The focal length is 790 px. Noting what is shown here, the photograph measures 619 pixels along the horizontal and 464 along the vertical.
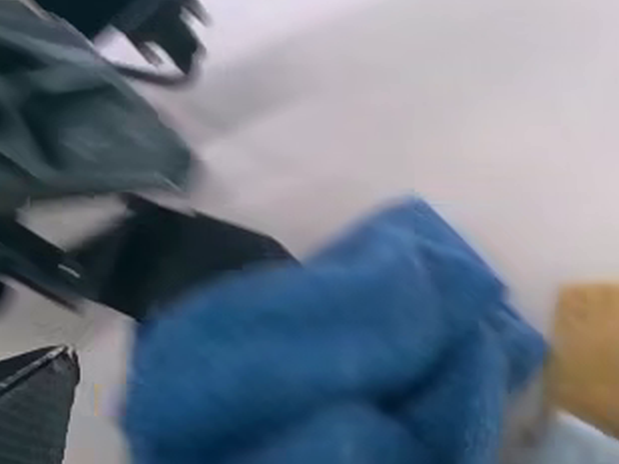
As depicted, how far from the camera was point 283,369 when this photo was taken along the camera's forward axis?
131 mm

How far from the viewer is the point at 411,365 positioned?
5.48 inches

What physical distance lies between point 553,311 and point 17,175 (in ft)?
0.422

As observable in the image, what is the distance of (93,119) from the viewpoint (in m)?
0.112

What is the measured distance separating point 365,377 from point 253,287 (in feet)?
0.083

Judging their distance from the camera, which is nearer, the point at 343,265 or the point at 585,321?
the point at 343,265

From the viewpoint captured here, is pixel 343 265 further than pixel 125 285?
No

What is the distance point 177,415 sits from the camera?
0.128 m

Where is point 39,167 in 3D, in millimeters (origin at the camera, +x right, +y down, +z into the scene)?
(-39, -9, 114)

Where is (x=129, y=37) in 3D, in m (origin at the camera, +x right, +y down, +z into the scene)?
(-0.047, -0.051, 0.209)

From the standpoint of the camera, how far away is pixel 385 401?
0.137 m

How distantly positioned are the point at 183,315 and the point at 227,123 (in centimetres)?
13.7

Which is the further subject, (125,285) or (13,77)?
(125,285)

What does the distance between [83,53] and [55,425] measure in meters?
0.054

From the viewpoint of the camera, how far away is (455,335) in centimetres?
14.6

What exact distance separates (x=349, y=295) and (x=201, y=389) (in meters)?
0.031

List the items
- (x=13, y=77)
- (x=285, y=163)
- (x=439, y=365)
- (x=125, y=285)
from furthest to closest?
(x=285, y=163), (x=125, y=285), (x=439, y=365), (x=13, y=77)

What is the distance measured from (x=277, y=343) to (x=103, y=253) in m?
0.070

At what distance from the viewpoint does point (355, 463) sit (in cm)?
12.3

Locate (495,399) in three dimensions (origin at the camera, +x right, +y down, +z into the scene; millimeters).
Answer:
(33, 30, 139)

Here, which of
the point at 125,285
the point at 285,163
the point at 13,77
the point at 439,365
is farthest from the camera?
the point at 285,163

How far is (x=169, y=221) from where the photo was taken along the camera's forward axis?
19.3 cm

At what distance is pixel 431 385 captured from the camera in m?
0.141
